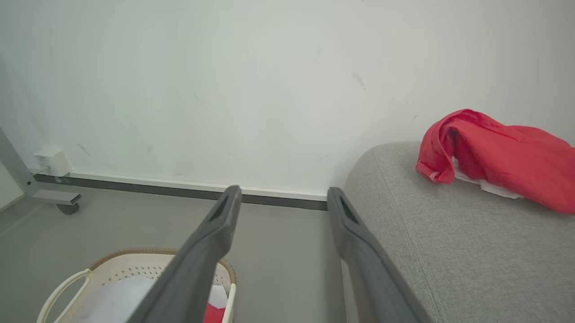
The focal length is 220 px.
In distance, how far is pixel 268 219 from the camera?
73.9cm

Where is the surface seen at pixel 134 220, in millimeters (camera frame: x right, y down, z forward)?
(-504, 141, 719)

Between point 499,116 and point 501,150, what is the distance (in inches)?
15.90

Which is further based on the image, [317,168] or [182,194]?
[182,194]

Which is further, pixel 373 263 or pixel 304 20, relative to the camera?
pixel 304 20

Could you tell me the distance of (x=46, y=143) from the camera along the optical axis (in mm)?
764

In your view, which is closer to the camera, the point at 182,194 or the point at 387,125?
the point at 387,125

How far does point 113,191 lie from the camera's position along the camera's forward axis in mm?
834

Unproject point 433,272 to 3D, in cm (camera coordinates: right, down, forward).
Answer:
(15.8, 10.2, 22.9)

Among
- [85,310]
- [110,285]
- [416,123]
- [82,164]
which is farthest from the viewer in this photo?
[82,164]

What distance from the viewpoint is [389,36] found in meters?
0.474

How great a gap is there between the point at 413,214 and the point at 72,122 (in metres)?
1.000

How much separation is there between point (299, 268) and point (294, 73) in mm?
510

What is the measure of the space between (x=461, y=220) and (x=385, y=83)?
15.38 inches

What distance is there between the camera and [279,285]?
21.82 inches

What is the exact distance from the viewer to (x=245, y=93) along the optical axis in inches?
23.01

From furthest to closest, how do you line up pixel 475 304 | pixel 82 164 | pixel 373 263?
1. pixel 82 164
2. pixel 475 304
3. pixel 373 263

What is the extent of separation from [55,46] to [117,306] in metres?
0.708

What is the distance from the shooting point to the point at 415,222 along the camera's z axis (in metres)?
0.285

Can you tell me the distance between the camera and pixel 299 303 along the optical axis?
0.518 m

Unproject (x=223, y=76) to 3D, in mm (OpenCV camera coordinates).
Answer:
(-164, -265, 565)

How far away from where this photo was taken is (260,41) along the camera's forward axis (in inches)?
20.16

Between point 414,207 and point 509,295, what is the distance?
138 mm
